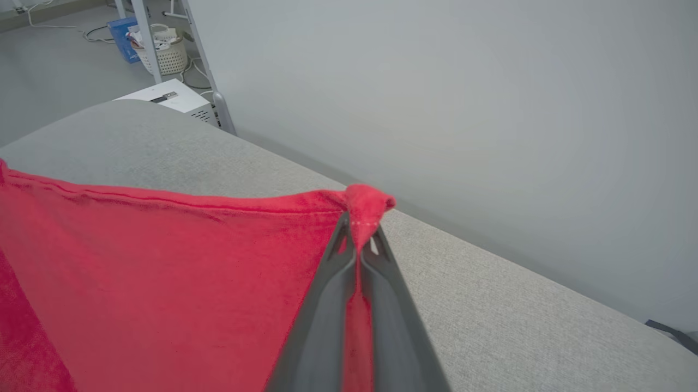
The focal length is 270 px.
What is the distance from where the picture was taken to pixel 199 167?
1.310 feet

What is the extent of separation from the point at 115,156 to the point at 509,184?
62.6cm

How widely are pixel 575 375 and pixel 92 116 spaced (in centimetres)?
81.7

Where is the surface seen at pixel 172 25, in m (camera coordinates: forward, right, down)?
(1.522, -1.023, -0.984)

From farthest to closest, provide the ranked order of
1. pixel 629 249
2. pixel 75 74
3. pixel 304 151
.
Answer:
1. pixel 75 74
2. pixel 304 151
3. pixel 629 249

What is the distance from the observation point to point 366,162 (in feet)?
1.964

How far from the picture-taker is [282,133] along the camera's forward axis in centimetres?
72.0

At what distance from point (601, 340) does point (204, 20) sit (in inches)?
35.24

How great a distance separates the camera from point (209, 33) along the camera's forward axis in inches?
24.99

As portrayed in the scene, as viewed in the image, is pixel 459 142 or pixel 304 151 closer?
pixel 459 142

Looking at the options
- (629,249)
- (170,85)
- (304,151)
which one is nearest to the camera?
(629,249)

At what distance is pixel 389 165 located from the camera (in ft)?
1.848

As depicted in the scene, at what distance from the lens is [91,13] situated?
222.8cm

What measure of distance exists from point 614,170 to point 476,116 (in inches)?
7.37

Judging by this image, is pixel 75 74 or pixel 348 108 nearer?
pixel 348 108

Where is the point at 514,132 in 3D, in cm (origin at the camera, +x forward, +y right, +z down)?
(37.9, 23.8, -8.9)

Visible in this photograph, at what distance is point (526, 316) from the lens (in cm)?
28.3

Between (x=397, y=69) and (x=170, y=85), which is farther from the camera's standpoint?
(x=170, y=85)

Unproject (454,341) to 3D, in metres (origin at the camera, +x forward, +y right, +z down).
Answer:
(0.257, 0.104, 0.143)

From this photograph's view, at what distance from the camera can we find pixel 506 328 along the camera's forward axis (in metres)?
0.271

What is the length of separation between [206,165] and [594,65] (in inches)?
20.07

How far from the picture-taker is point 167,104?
0.884 m

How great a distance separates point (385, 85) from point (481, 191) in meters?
0.249
